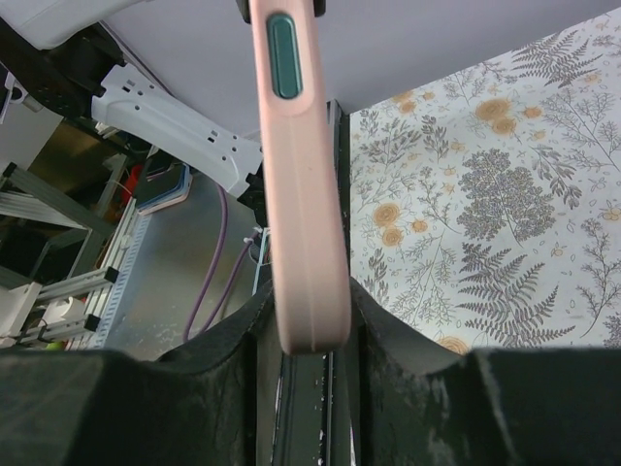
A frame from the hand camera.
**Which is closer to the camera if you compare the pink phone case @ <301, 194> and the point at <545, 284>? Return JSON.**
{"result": "pink phone case @ <301, 194>"}

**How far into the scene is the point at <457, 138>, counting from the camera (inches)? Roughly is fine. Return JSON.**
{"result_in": 22}

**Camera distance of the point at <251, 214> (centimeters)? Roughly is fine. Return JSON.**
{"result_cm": 69}

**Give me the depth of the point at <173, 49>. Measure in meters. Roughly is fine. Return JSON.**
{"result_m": 0.70}

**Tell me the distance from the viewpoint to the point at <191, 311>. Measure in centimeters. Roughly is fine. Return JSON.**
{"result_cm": 63}

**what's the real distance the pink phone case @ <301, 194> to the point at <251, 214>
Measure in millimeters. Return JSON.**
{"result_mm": 644}

